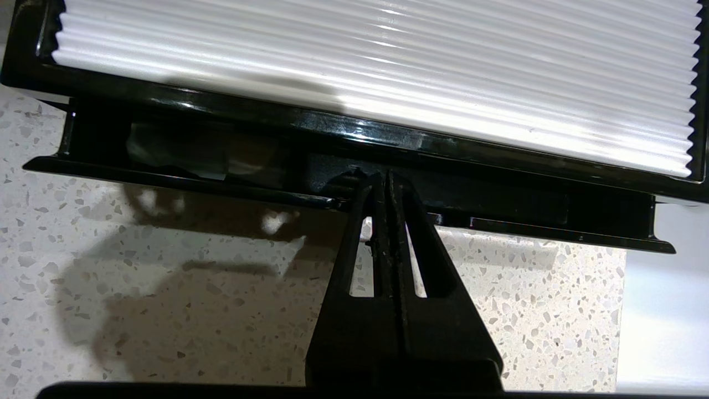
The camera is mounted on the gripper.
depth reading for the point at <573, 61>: 12 centimetres
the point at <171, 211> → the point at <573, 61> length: 16 centimetres
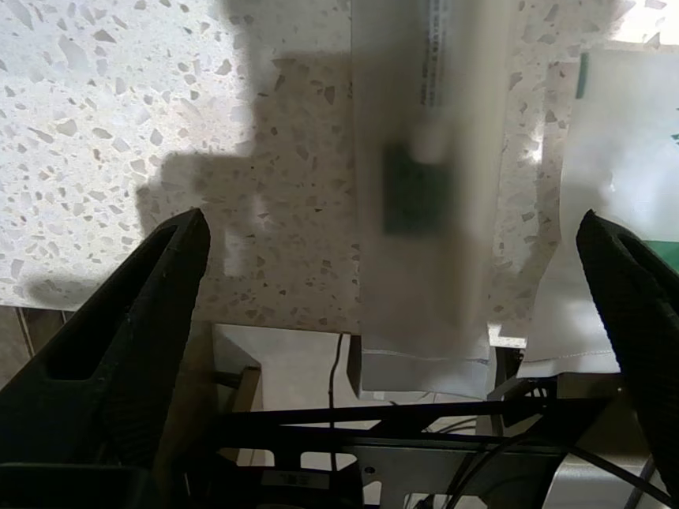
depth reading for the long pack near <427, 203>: 14 centimetres
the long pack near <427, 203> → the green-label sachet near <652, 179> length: 6 centimetres
